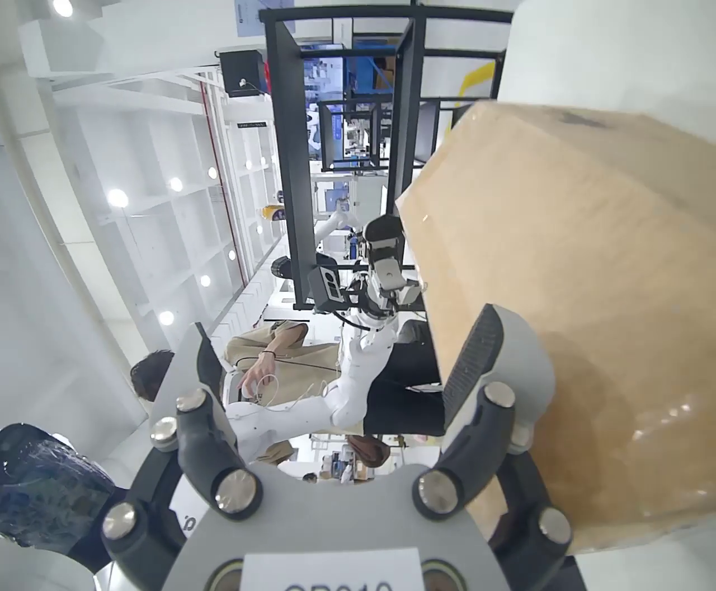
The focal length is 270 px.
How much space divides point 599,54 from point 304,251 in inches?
31.19

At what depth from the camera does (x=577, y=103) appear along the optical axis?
0.987 ft

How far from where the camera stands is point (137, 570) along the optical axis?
0.205ft

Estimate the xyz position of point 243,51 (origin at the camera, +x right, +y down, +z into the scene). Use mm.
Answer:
(-1277, -3068, 3220)

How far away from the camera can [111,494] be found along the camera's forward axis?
424mm

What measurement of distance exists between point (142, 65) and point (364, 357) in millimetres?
4947

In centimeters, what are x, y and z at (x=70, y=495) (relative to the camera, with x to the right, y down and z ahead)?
(-40.8, 29.3, 37.6)

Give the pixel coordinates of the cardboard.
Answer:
[560,252]

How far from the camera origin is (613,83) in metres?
0.248

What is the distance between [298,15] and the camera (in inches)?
22.19

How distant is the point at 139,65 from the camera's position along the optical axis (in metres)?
3.281

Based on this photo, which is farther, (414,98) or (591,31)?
(414,98)

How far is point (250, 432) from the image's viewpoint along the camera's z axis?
25.12 inches

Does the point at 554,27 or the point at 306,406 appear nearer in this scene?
the point at 554,27

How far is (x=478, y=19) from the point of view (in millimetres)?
552

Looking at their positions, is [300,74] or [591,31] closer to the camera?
[591,31]

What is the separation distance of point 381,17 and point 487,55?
0.506 m

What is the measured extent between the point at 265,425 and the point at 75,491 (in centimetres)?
35.2
